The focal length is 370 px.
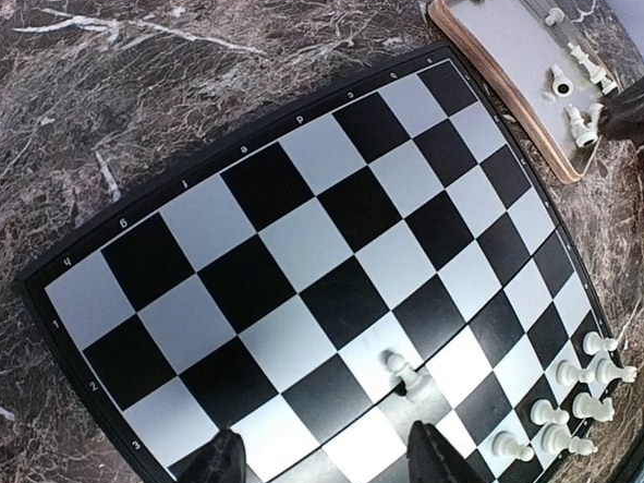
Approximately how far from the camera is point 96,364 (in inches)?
5.31

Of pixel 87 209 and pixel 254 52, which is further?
pixel 254 52

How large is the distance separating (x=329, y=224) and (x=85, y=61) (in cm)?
16.7

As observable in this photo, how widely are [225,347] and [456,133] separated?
0.165 metres

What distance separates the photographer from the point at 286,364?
0.509 feet

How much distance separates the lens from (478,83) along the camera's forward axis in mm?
210

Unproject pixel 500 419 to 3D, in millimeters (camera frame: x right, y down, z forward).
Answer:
(101, 100, 178)

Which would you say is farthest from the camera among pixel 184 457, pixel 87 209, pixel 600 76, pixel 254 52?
pixel 600 76

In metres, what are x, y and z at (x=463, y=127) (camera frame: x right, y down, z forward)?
(0.082, -0.066, 0.200)

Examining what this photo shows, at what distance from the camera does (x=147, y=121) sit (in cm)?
17.2

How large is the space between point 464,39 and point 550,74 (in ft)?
0.350

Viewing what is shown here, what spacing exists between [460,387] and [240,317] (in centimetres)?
11.6

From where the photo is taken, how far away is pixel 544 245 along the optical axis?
204 mm

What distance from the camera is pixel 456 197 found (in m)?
0.190

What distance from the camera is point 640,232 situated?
0.266 meters

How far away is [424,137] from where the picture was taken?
19.1 cm

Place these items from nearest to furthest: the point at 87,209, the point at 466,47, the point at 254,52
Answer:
the point at 87,209
the point at 254,52
the point at 466,47

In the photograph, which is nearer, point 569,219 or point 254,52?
point 254,52

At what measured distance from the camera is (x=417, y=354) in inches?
6.73

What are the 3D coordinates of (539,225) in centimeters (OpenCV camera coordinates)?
(13.5, -1.0, 20.5)

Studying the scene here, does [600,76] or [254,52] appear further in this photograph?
[600,76]

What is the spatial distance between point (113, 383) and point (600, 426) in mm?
342

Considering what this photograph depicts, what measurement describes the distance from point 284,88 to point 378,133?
5.8cm
